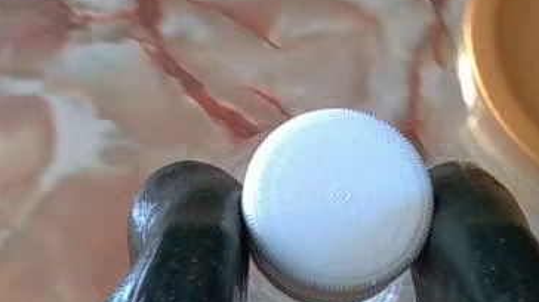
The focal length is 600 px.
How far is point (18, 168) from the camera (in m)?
0.250
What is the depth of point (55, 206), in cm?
24.2
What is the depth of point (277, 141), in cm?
9.1
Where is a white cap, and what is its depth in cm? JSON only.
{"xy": [335, 188], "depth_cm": 8.7}
